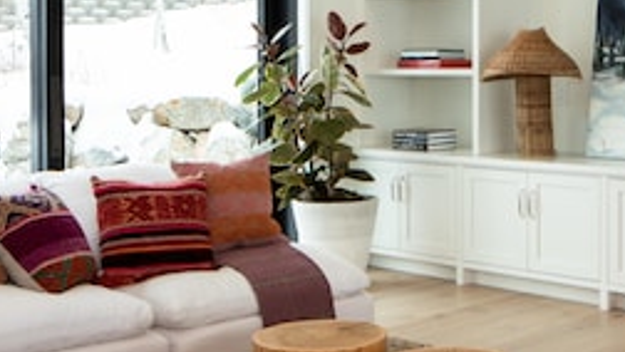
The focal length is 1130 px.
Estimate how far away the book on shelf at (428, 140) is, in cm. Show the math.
Edge pixels: (390, 140), (457, 140)
Physical size: about 37.9 cm
Size in the image = 457 - 390 = 67 px
Depth = focal length * physical size / size in the image = 1130 * 37.9 / 67 = 639.2 cm
